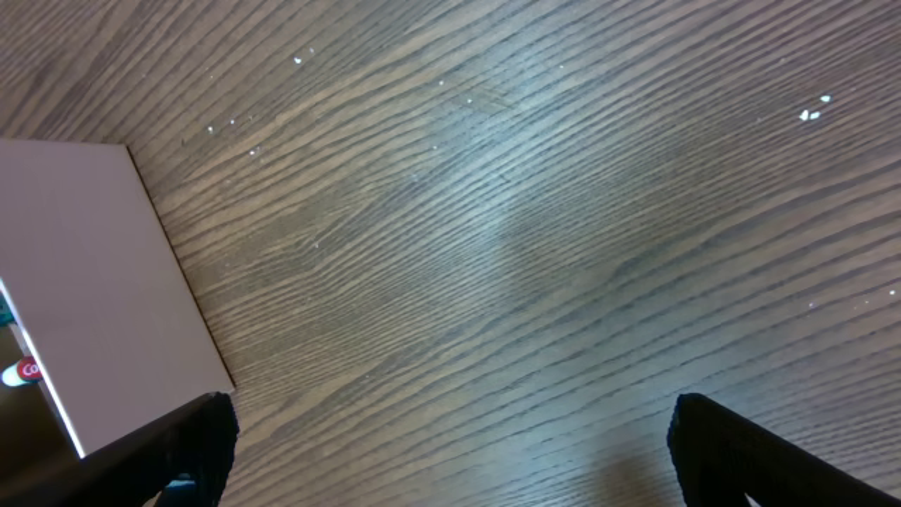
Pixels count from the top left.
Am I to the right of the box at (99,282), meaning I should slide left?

Yes.

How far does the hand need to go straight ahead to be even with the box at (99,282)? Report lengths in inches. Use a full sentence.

The box at (99,282) lies ahead of the gripper tips, along the gripper axis, by 6.1 inches.

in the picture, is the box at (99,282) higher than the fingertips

Yes.

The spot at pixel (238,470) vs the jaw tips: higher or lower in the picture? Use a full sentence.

The spot at pixel (238,470) is lower in the picture.

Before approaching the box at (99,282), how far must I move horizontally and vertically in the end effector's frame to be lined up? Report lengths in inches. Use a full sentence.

To center the box at (99,282) on the tool axis, the gripper moves 7.8 inches left and 2.1 inches down.

